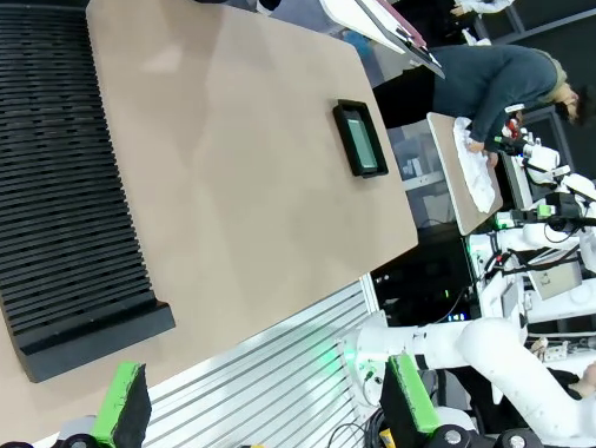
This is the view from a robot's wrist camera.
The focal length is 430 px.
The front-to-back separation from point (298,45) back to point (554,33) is 278.3 centimeters.
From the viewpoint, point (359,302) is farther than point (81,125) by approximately 68.2 centimeters.
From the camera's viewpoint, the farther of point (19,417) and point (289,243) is point (289,243).
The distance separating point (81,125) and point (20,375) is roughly 29.5 centimeters.
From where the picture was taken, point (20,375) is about 35.3 centimeters away.
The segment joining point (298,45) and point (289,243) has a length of 48.3 centimeters.
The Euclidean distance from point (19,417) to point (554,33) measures 508.2 centimeters.
